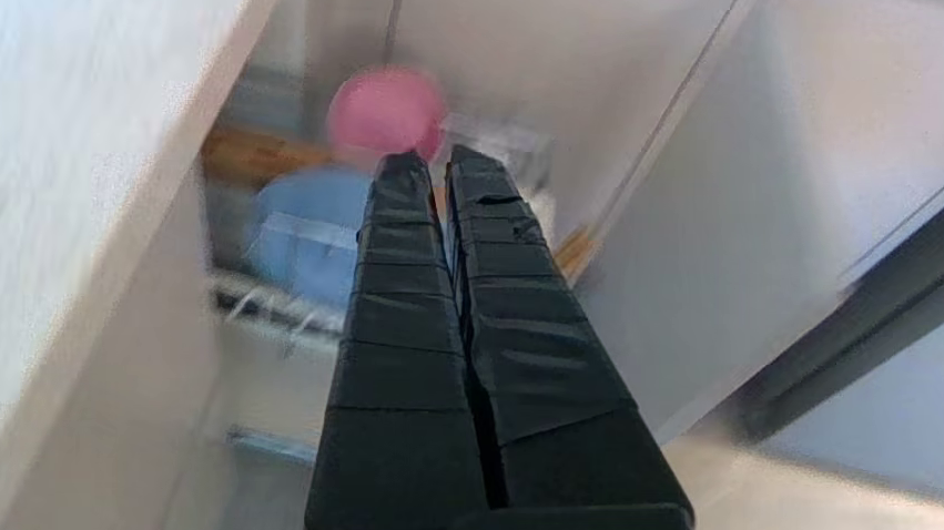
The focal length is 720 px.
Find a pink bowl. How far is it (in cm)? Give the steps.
Pixel: (387, 111)
Edge pixels: (331, 103), (444, 118)
Size in pixels = sqrt((444 - 331)^2 + (118 - 103)^2) = 114 px
True size ≈ 11.5 cm
Distance from the camera = focal length * true size / size in pixels = 720 * 11.5 / 114 = 72.6 cm
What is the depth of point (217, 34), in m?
0.354
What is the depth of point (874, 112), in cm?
72.6
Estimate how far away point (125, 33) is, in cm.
34.8
